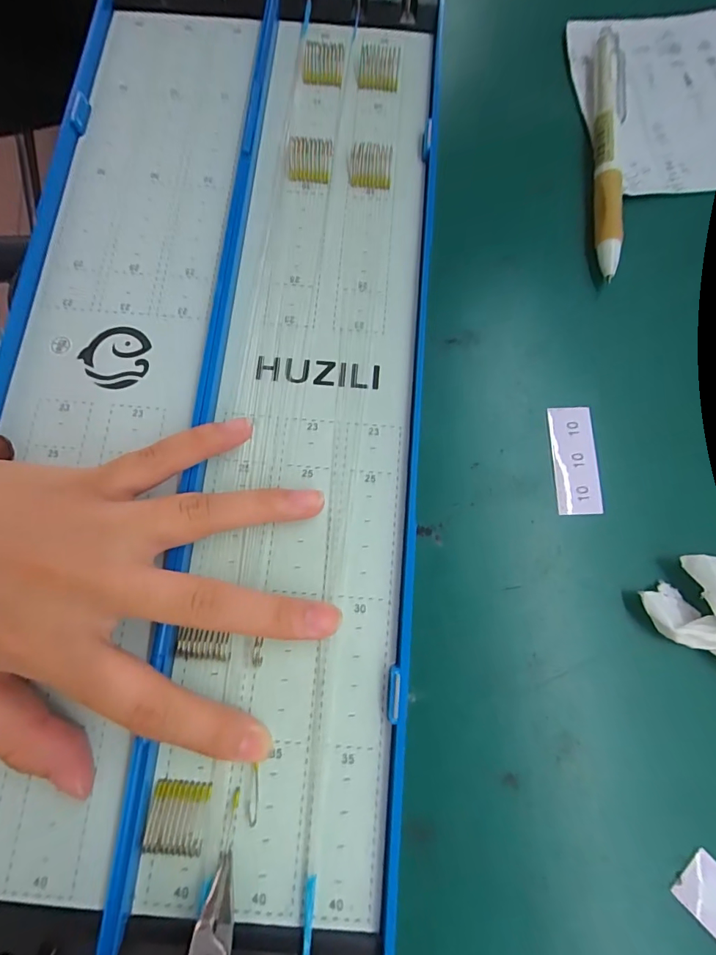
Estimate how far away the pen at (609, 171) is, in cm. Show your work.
Edges: (604, 33), (609, 282)
True size parallel to the image plane ≈ 11.9 cm
Size in the image = sqrt((609 - 604)^2 + (282 - 33)^2) = 249 px
Focal length ≈ 450 px
Depth = focal length * true size / size in the image = 450 * 11.9 / 249 = 21.5 cm
